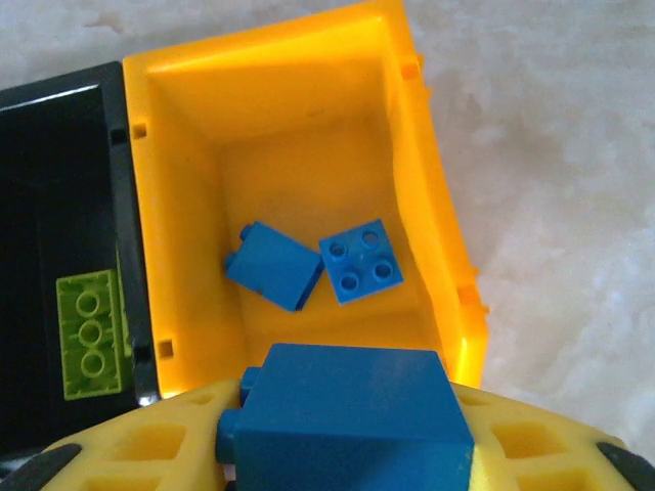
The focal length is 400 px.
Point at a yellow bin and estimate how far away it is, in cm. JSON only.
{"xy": [292, 127], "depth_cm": 23.7}
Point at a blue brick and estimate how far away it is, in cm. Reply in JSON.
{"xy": [360, 261], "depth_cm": 18.6}
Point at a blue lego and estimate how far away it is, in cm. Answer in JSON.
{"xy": [333, 418], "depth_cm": 6.6}
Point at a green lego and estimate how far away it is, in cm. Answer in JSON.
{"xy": [94, 362], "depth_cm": 21.3}
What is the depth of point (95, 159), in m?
0.233
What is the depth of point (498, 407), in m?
0.076
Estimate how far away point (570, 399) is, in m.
0.207
